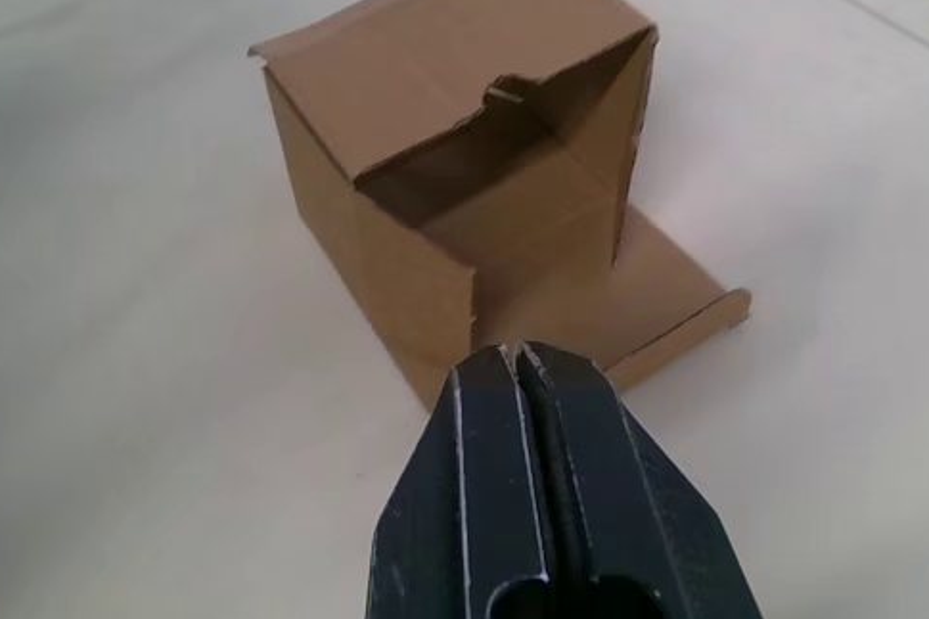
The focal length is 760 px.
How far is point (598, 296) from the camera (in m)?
0.249
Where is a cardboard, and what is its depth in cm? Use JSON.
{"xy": [456, 114], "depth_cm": 21.0}
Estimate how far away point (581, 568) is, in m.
0.060
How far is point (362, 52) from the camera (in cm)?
23.0
